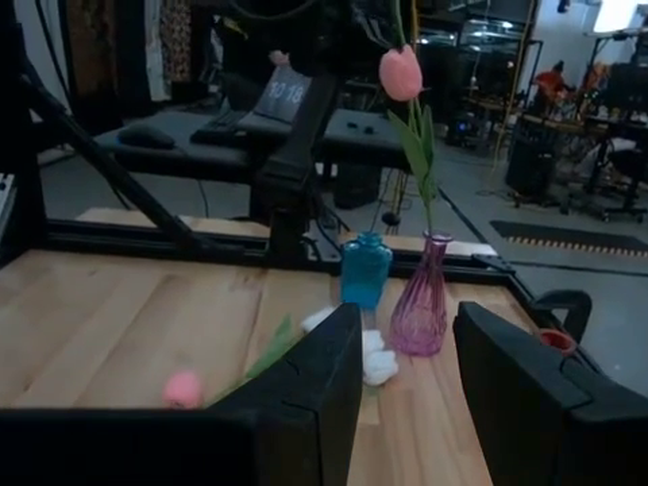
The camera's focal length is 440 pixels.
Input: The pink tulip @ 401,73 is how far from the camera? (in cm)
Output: 39.6
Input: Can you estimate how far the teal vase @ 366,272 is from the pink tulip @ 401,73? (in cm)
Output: 25.9
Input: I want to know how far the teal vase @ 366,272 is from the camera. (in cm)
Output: 56.9
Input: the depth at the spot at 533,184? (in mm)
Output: 4303
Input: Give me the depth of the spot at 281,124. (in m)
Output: 1.042
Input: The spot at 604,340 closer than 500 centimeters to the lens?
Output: yes
